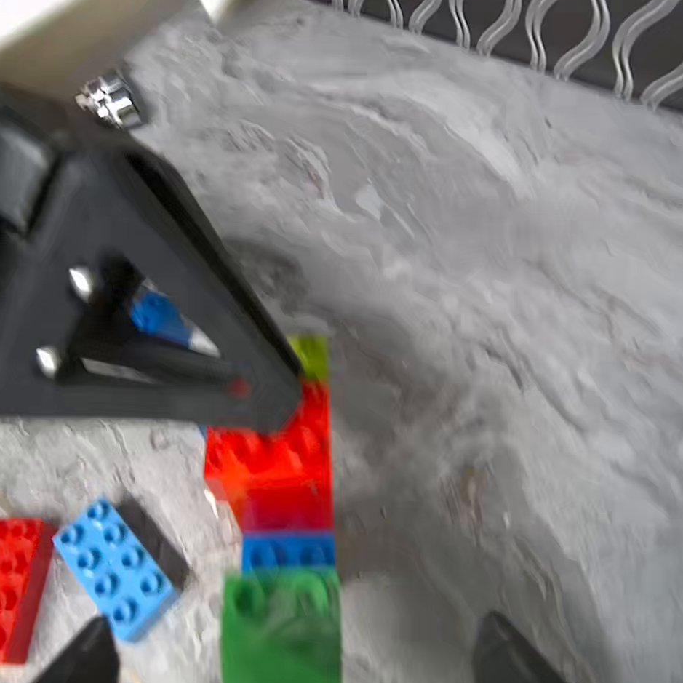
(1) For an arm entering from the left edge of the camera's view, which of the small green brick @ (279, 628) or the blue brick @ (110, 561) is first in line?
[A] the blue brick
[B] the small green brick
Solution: A
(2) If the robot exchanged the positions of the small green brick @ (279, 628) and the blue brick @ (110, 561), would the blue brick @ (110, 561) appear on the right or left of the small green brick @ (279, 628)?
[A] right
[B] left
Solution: A
